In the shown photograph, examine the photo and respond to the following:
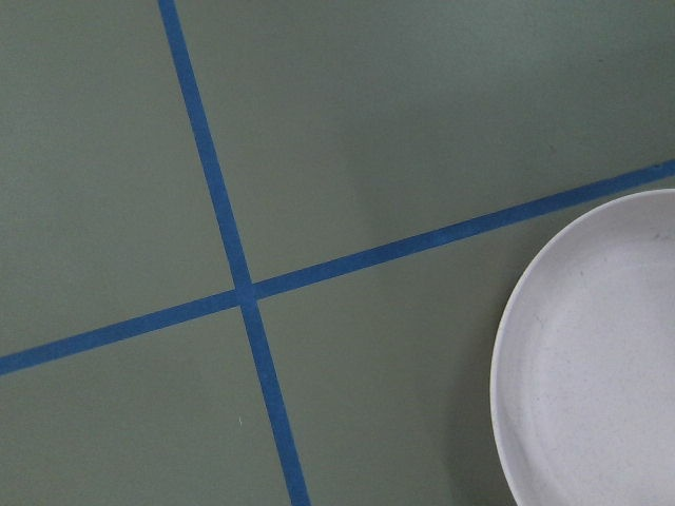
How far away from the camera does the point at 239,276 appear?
0.29 metres

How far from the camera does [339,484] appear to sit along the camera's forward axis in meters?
0.27

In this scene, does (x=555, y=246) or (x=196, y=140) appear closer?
(x=555, y=246)

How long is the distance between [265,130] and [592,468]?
0.884 feet

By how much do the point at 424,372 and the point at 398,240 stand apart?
7.8 centimetres

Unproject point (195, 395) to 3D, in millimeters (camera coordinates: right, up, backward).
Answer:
(-80, -79, -275)

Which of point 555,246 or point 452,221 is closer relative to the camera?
point 555,246

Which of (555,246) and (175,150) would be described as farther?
(175,150)

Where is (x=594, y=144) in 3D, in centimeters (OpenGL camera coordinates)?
(16.1, 7.0, -30.7)

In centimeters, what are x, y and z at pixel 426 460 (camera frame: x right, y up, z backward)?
(5.0, -11.4, -27.4)

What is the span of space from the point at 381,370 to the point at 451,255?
0.08 meters

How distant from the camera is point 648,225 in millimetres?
281

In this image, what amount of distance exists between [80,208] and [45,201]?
0.069 feet

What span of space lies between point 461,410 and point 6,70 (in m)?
0.34

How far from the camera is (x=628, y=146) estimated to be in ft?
1.01

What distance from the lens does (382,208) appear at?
0.30 meters

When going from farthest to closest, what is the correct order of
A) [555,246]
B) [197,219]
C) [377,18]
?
[377,18] → [197,219] → [555,246]

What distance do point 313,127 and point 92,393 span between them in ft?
0.66

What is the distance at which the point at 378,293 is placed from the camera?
0.945ft

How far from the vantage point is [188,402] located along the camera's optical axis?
0.28m

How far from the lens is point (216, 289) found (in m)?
0.28

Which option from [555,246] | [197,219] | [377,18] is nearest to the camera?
[555,246]

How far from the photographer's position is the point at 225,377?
278 mm
